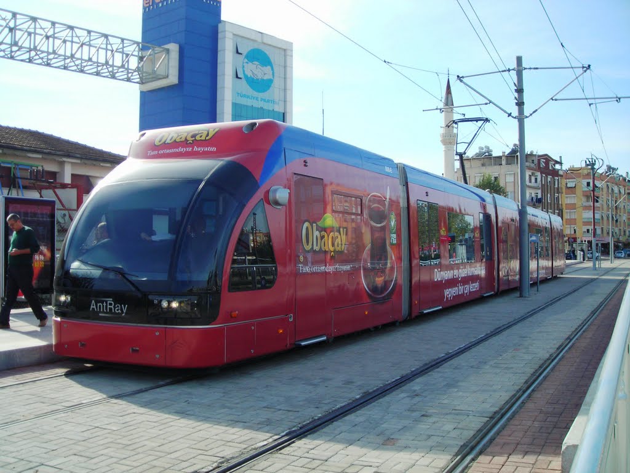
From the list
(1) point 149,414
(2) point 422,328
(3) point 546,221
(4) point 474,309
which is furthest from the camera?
(3) point 546,221

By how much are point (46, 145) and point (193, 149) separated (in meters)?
17.0

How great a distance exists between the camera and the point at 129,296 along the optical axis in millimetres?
7062

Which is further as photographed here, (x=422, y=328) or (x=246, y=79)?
(x=246, y=79)

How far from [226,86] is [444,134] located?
32940 millimetres

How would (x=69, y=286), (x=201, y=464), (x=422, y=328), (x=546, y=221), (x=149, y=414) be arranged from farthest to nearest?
(x=546, y=221)
(x=422, y=328)
(x=69, y=286)
(x=149, y=414)
(x=201, y=464)

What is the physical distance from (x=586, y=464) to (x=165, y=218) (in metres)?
6.05

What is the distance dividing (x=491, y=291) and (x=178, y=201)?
1387 cm

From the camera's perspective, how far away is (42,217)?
41.0 ft

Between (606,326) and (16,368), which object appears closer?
(16,368)

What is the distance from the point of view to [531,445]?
16.8 feet

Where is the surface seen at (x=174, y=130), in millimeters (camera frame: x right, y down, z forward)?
(-1928, -1447, 8508)

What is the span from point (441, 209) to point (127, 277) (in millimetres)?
9227

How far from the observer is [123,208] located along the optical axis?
299 inches

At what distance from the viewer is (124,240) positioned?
24.1 feet

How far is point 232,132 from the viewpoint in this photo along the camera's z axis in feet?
26.5

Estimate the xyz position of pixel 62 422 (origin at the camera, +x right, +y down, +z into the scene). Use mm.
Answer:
(-2288, 1681, 5621)

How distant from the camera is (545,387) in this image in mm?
7227

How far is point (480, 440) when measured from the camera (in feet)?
17.3

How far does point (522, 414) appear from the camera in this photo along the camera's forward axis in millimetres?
6121

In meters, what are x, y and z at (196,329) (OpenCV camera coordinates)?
(-1.31, 1.03, 6.88)

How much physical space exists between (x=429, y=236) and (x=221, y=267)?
754 cm

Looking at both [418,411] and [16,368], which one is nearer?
[418,411]
